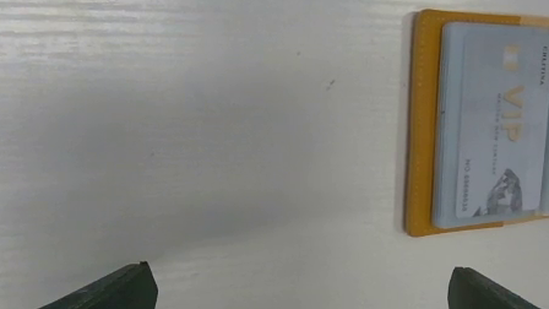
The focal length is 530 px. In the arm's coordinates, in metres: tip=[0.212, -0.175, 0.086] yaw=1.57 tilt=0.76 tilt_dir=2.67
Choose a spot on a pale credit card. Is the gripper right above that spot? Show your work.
Pale credit card: at (509, 50)
Going straight down, the gripper lands at: (234, 217)
Error right in the image ≈ 0.129 m
Error up in the image ≈ 0.070 m
Image right, in the arm's axes = (cos(yaw), sin(yaw)) = (cos(1.57), sin(1.57)) = (0.001, 1.000)
Image up, in the arm's axes = (-sin(yaw), cos(yaw)) = (-1.000, 0.001)
Move = error right · image right + error up · image up = 0.129 · (0.001, 1.000) + 0.070 · (-1.000, 0.001) = (-0.070, 0.129) m
Target = tip + move = (0.212, -0.175) + (-0.070, 0.129) = (0.142, -0.046) m
Length of the move = √((-0.070)² + 0.129²) = 0.147 m
Lined up (within 0.02 m)? 0.147 ≥ 0.02, so no
